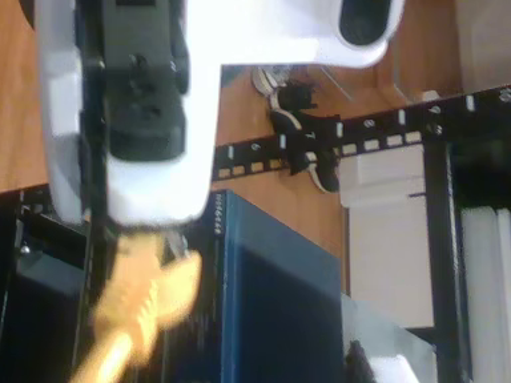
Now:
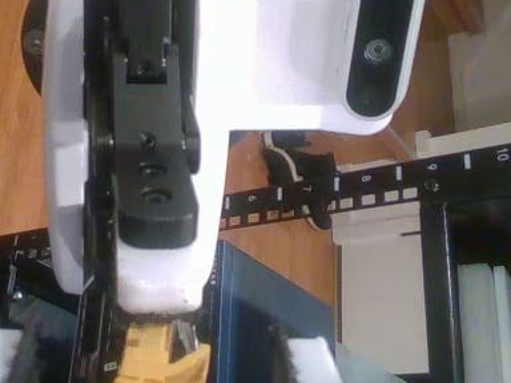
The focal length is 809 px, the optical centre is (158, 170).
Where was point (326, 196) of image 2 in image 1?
[329, 143]
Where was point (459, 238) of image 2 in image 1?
[463, 182]
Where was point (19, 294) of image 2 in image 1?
[26, 249]
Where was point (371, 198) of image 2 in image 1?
[375, 143]
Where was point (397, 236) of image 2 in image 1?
[403, 197]
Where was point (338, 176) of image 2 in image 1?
[341, 122]
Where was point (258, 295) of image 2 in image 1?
[263, 244]
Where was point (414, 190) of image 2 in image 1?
[417, 134]
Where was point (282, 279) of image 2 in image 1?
[287, 229]
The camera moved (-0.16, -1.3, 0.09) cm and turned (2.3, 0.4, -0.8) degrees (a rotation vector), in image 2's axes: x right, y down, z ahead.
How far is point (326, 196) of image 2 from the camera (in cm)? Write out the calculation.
In image 1: (329, 143)
Lens distortion: small
Without the rotation = (329, 143) rotated by (-2.3, -0.4, 0.8) degrees = (323, 178)
Shift in y = 178 − 196 = -18 px
Pixels from centre = 178 − 170 = 8 px
Depth = (focal length × move down − pixels from centre × move ahead) ÷ shift = (809 × (-1.3) − 8 × 0.09) ÷ (-18) = (-1051.7 − 0.72) ÷ (-18) = -1052.42 ÷ (-18) = 58.5 cm
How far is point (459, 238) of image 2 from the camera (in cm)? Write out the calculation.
In image 1: (463, 182)
Lens distortion: small
Without the rotation = (463, 182) rotated by (-2.3, -0.4, 0.8) degrees = (457, 219)
Shift in y = 219 − 238 = -19 px
Pixels from centre = 219 − 170 = 49 px
Depth = (focal length × move down − pixels from centre × move ahead) ÷ shift = (809 × (-1.3) − 49 × 0.09) ÷ (-19) = (-1051.7 − 4.41) ÷ (-19) = -1056.11 ÷ (-19) = 55.6 cm
